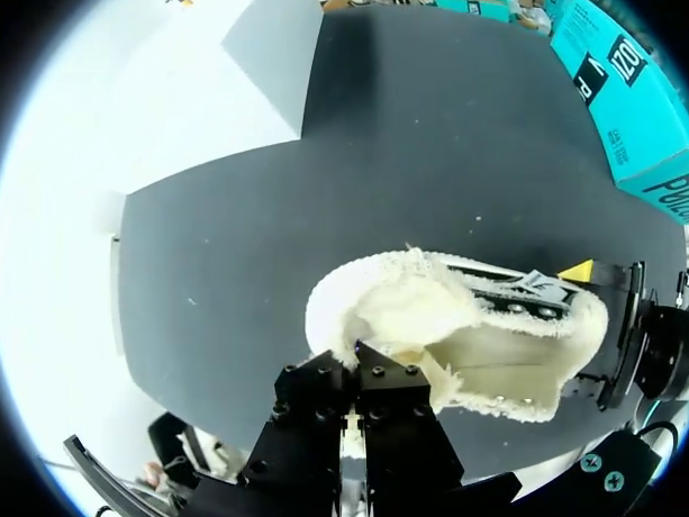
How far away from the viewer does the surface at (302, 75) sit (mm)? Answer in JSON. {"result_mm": 200}
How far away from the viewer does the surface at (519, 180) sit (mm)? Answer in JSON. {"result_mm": 171}
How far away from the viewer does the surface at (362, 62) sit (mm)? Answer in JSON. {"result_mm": 210}
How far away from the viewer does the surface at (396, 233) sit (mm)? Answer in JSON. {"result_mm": 194}
